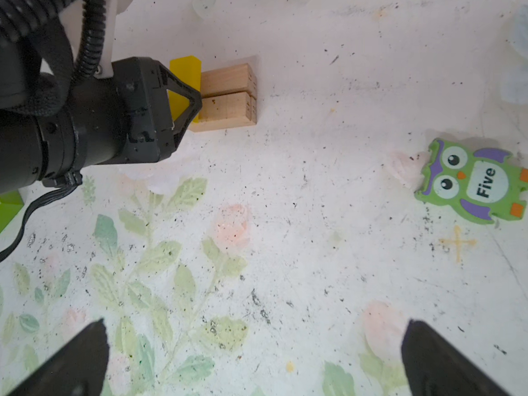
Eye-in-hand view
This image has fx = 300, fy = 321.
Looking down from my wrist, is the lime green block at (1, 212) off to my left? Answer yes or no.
Yes.

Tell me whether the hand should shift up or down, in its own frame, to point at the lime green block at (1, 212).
down

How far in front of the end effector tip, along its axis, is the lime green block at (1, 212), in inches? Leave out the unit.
10.6

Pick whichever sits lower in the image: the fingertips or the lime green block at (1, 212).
The fingertips.

